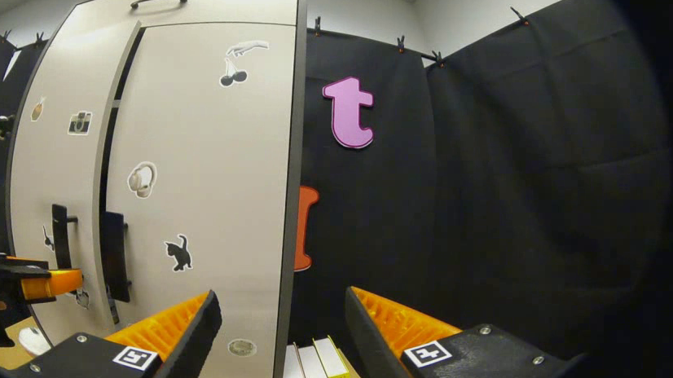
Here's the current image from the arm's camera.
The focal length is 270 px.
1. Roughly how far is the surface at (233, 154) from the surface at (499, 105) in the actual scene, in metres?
0.872 m.
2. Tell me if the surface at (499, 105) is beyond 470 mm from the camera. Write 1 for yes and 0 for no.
1
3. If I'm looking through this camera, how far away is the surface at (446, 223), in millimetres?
903 mm.
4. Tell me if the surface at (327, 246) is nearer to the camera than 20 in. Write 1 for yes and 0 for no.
0
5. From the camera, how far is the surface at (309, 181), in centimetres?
79.1 cm.
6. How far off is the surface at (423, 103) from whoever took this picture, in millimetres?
939 mm.
